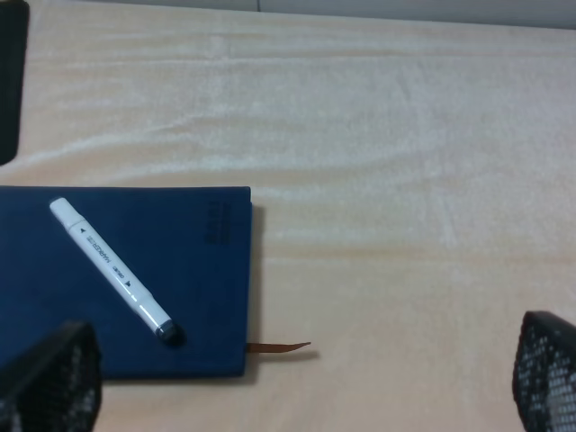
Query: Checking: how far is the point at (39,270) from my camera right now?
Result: 40.1 centimetres
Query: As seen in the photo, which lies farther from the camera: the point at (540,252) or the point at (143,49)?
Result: the point at (143,49)
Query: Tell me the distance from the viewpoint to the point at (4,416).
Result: 8.0 centimetres
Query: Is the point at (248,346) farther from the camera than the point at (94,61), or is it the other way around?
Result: the point at (94,61)
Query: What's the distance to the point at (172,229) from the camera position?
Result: 42.1 centimetres
